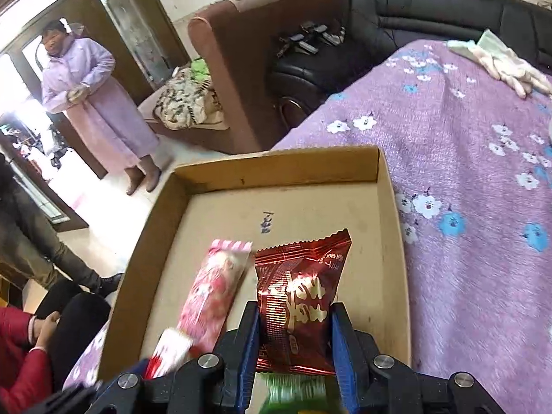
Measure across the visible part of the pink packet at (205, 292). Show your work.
Real size: about 3.3 cm
Opposite edges: (191, 286), (232, 303)
Size in the image = sqrt((232 - 191)^2 + (303 - 286)^2) = 44 px
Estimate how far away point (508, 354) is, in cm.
12.6
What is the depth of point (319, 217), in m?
0.223
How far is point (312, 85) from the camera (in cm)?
103.0
